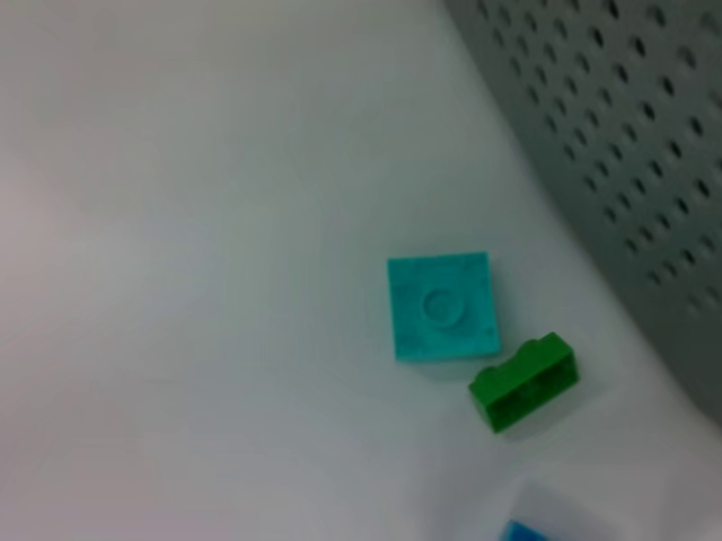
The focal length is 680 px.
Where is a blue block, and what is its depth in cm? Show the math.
Location: (442, 298)
Edges: (439, 256), (448, 358)
Apparent size = sqrt((448 - 439)^2 + (358 - 256)^2) = 102 px
True size ≈ 3.2 cm
Depth = focal length * true size / apparent size = 680 * 3.2 / 102 = 21.3 cm
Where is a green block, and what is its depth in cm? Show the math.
Location: (510, 389)
Edges: (480, 408), (571, 349)
Apparent size = sqrt((571 - 480)^2 + (408 - 349)^2) = 108 px
True size ≈ 3.2 cm
Depth = focal length * true size / apparent size = 680 * 3.2 / 108 = 20.1 cm
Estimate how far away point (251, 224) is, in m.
0.23
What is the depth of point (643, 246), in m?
0.18
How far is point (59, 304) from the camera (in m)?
0.22
